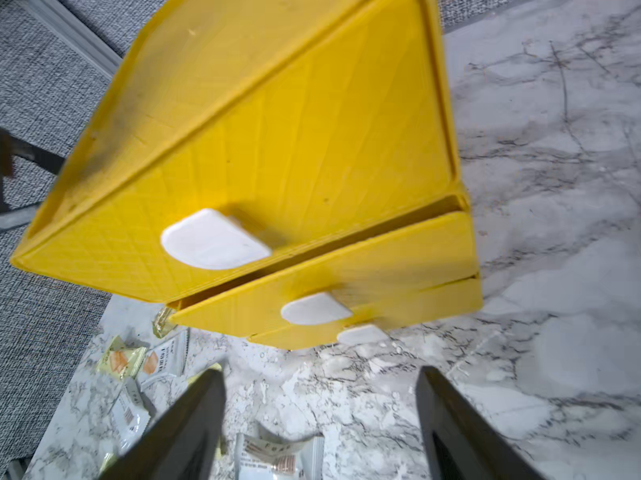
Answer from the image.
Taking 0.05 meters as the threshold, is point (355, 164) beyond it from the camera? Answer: yes
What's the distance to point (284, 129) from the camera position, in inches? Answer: Estimated at 3.0 inches.
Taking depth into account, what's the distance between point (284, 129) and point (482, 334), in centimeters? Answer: ~21.6 centimeters
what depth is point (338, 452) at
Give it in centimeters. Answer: 23.1 centimeters, roughly.
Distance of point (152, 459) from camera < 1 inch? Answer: no
